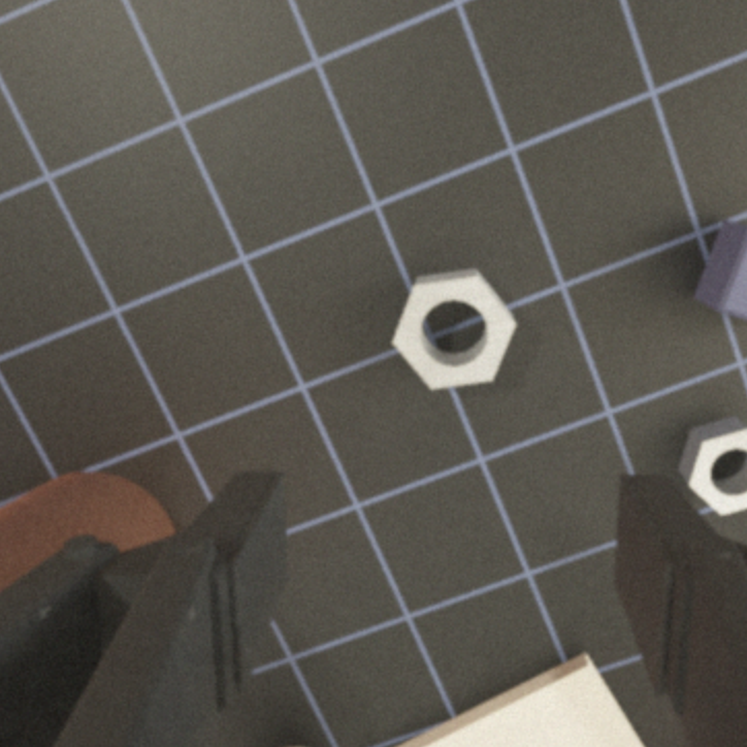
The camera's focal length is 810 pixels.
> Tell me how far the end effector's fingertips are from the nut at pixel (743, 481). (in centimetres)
roughly 14.8 centimetres
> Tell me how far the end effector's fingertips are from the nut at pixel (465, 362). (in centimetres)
roughly 10.2 centimetres
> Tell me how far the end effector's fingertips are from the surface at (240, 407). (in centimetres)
roughly 13.5 centimetres
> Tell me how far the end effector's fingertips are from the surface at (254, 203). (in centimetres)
roughly 14.1 centimetres
